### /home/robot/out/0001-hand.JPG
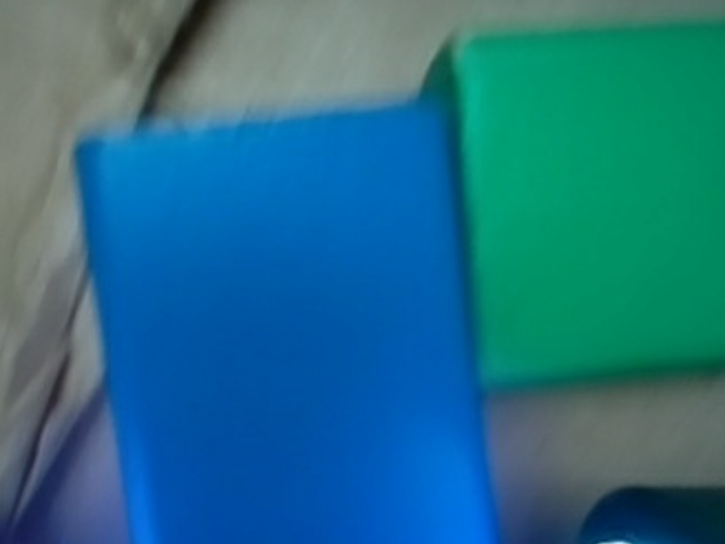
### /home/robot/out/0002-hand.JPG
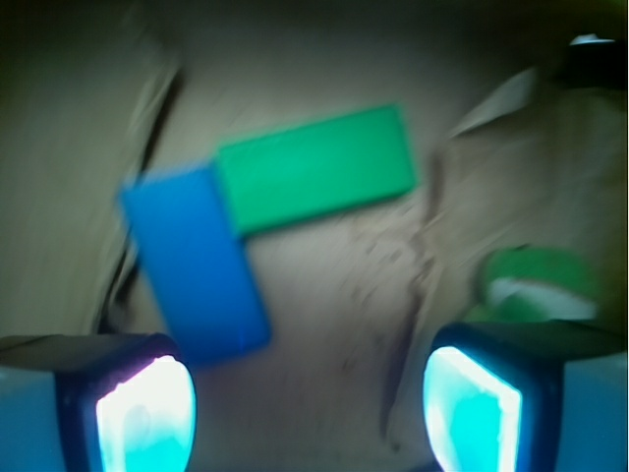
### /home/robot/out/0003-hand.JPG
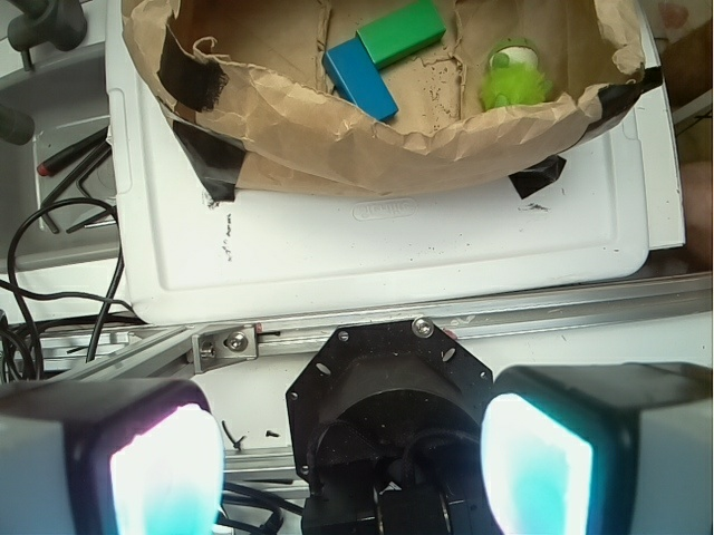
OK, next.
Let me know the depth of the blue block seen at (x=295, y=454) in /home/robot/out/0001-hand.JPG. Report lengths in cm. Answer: 6.9 cm
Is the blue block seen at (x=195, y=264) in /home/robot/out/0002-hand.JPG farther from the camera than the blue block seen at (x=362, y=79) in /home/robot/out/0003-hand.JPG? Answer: No
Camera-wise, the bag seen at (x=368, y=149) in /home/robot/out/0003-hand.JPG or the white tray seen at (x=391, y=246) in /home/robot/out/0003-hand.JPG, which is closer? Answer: The bag
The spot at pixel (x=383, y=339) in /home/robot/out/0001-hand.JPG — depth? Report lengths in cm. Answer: 7.0 cm
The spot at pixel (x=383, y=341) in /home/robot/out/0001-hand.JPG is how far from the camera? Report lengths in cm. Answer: 7.0 cm
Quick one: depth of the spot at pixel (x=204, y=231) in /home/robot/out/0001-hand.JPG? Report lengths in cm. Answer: 6.8 cm
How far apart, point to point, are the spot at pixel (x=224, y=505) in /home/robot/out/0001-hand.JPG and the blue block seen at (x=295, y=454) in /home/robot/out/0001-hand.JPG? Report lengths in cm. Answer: 0.8 cm
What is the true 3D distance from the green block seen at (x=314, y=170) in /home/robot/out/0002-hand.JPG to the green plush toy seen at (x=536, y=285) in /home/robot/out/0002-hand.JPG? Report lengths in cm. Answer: 7.1 cm
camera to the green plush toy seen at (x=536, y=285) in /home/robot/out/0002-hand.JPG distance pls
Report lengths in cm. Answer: 8.7 cm
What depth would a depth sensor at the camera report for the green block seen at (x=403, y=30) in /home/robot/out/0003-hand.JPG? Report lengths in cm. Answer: 26.2 cm
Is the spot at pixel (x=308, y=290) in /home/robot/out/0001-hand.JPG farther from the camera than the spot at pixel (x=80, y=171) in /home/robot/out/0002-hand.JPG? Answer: No
